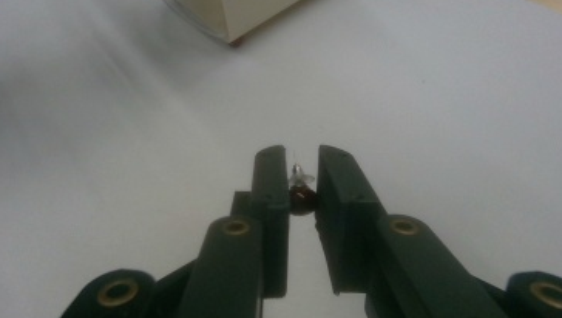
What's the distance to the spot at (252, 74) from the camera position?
287 mm
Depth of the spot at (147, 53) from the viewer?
308 mm
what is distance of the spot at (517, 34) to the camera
299 mm
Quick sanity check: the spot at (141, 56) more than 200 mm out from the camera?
Yes
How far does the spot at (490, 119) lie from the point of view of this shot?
254 mm
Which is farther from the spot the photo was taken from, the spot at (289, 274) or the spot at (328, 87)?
The spot at (328, 87)
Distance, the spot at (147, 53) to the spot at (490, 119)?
296 mm
